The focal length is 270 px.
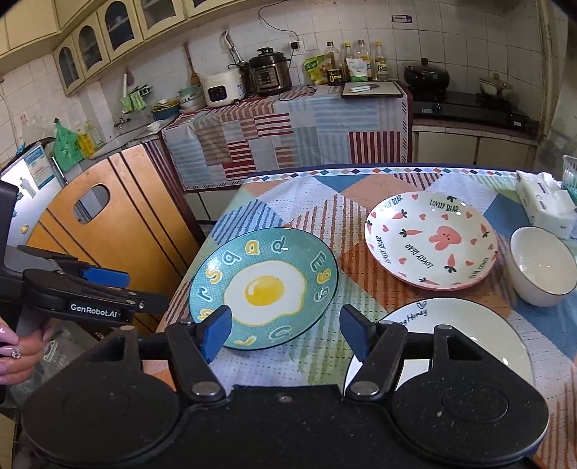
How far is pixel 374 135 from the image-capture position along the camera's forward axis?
1.148m

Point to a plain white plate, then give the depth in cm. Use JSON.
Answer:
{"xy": [494, 334], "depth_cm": 20.7}

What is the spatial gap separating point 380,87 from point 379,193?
947 mm

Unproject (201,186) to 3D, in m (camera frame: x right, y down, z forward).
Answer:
(-0.527, -0.395, 1.597)

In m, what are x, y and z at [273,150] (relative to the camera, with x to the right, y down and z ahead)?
(-0.061, -0.513, 1.335)

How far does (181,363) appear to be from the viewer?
0.066 meters

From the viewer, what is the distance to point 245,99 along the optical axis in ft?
4.595

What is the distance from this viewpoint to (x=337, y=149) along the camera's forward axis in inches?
49.12

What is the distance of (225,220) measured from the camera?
0.513 metres

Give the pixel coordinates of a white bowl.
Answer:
[543,271]

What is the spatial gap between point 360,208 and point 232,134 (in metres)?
1.093

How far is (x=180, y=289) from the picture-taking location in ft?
1.301

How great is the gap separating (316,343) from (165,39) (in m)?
2.012

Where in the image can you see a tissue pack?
(543,202)

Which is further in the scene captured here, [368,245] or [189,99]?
[189,99]

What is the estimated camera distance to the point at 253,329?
31.7cm

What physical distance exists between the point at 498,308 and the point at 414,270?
13.0 cm

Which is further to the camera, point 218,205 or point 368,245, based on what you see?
point 218,205

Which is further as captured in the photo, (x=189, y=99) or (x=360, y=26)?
(x=189, y=99)

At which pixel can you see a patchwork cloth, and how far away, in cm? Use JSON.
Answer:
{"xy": [314, 191], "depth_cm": 52.3}

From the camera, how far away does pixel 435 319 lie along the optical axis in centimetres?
24.7

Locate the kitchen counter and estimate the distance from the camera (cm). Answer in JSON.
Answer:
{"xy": [289, 119], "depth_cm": 119.6}
